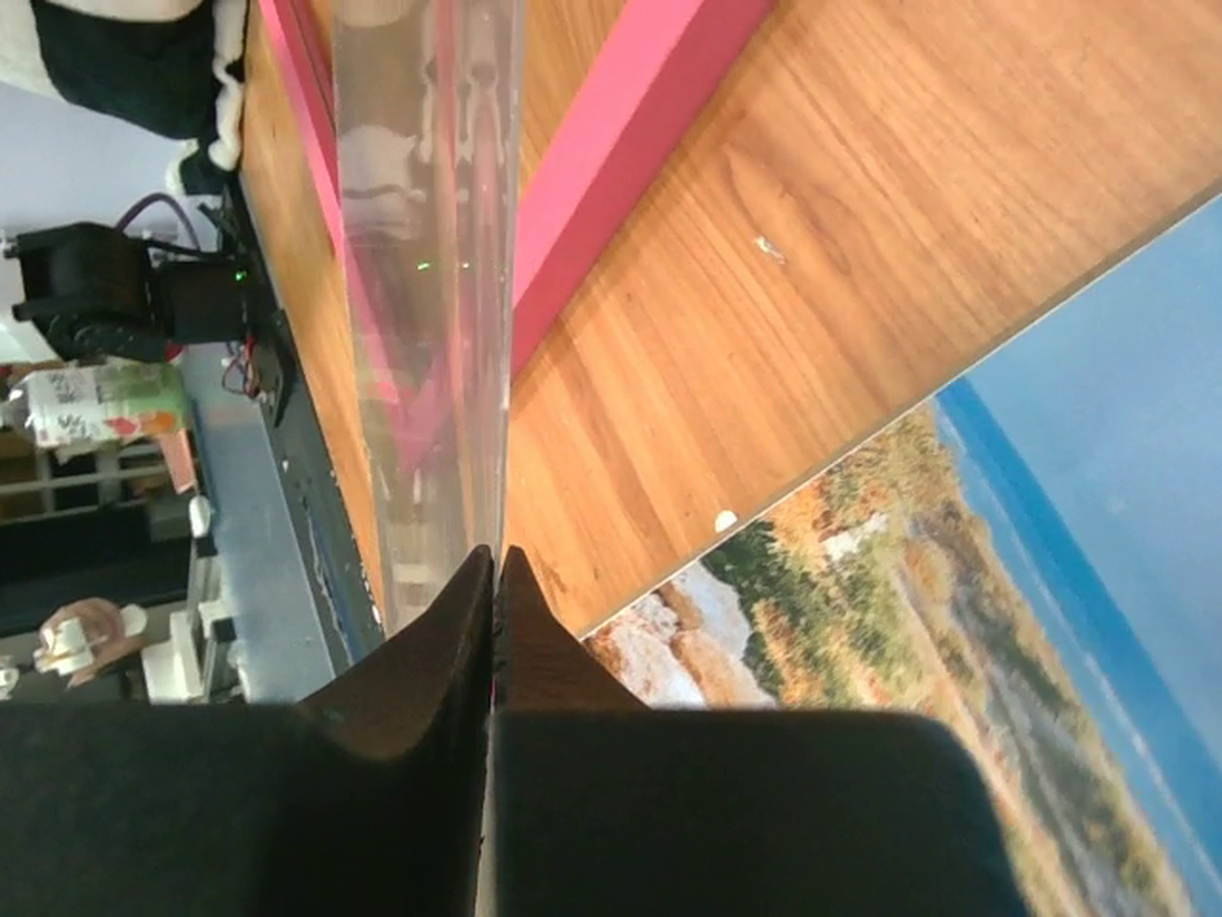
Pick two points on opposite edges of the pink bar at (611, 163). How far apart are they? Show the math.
True size ≈ 2.8 cm
Endpoints: (560, 128), (646, 188)
Size in pixels = √((646 − 560)² + (188 − 128)²) = 105 px
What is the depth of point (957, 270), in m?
0.15
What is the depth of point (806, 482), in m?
0.18
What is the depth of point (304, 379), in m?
0.55
